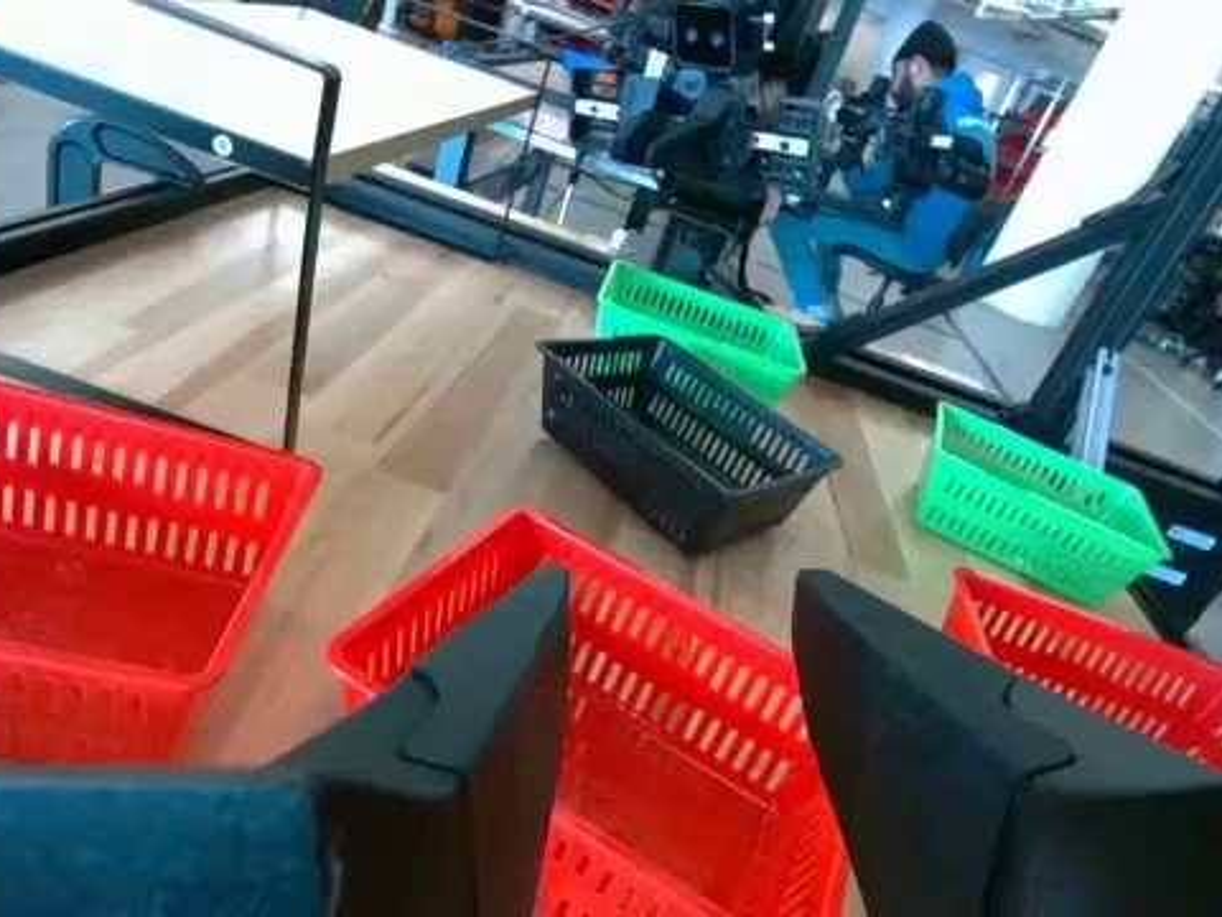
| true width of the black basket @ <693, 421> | 0.171 m |
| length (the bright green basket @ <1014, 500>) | 0.156 m |
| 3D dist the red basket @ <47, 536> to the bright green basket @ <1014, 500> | 0.520 m |
